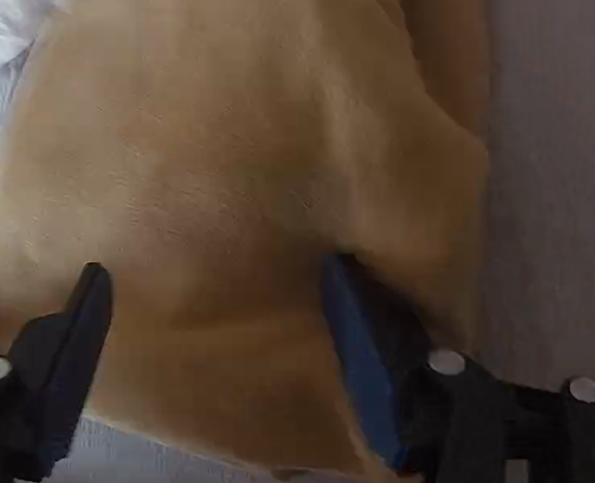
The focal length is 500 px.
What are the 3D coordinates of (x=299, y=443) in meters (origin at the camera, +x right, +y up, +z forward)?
(0.002, -0.048, 0.112)

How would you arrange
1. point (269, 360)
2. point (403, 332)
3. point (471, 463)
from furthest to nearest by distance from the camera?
point (269, 360) → point (403, 332) → point (471, 463)

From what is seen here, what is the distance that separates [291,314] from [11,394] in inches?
2.74

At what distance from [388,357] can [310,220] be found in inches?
1.74

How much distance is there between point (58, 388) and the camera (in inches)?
3.01

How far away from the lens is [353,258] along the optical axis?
0.11m

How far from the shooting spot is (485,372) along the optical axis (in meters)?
0.08

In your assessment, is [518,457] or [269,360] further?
[269,360]

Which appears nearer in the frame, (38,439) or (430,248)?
(38,439)

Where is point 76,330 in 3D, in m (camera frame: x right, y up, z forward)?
(-0.041, -0.019, 0.089)

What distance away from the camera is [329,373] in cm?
11.5

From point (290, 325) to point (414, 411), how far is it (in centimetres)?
5.0

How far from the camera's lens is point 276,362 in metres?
0.12

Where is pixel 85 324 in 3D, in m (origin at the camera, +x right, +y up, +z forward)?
(-0.042, -0.018, 0.093)

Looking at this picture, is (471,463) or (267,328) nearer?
(471,463)

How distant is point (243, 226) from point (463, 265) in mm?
54

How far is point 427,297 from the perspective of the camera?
10.6cm

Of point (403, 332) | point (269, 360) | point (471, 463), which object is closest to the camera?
point (471, 463)

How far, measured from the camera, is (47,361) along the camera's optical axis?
0.258ft

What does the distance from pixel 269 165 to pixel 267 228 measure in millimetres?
16

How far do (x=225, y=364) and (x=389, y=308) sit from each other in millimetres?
46

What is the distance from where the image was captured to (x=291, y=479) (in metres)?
0.12

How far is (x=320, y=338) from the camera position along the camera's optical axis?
119mm
